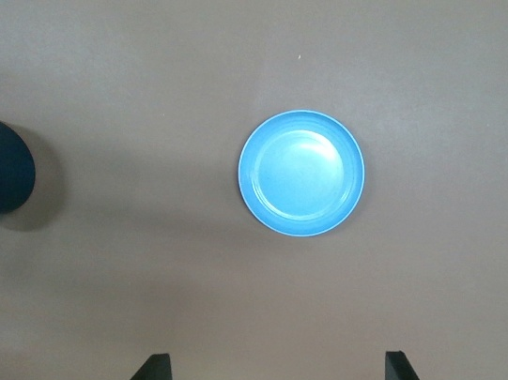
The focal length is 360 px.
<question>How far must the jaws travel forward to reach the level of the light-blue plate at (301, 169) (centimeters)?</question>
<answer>For the fingertips to be even with the light-blue plate at (301, 169), the arm must advance 43.3 cm.</answer>
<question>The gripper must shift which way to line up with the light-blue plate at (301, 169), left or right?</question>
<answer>The light-blue plate at (301, 169) is positioned to the gripper's right.</answer>
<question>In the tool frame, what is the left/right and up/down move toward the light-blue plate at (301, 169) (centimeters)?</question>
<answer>The alignment correction needed for the light-blue plate at (301, 169) in gripper coordinates is 1.4 cm to the right and 10.2 cm up.</answer>
